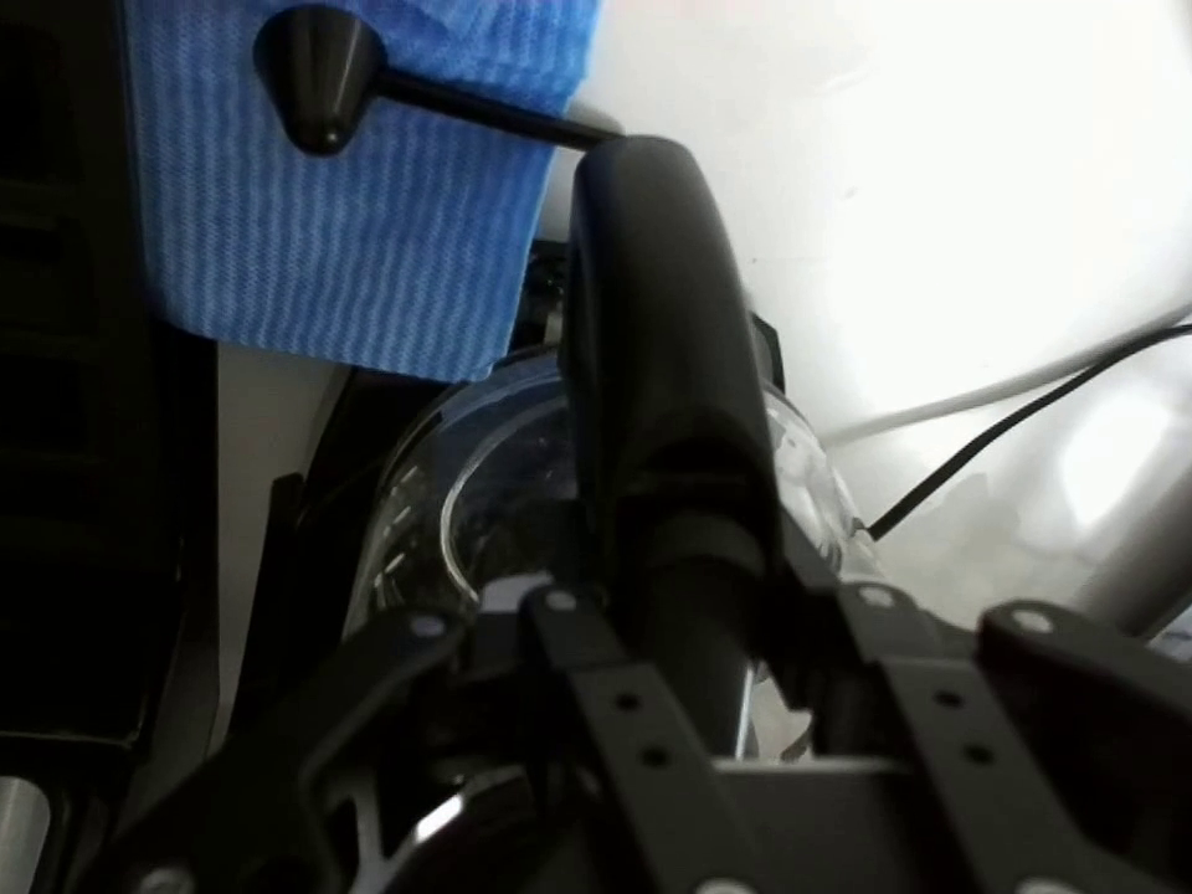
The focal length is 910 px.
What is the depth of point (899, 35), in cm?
26.4
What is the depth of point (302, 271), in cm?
28.0
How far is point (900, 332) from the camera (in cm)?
33.5
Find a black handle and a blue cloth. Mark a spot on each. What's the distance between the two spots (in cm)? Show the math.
Black handle: pixel (664, 298), depth ≈ 16.5 cm
Blue cloth: pixel (335, 262), depth ≈ 27.9 cm
Gap in the image plane ≈ 8.6 cm
Depth gap = 27.9 - 16.5 = 11.4 cm
Distance = √(gap in the image plane² + depth gap²) = √(8.6² + 11.4²) = 14.3 cm
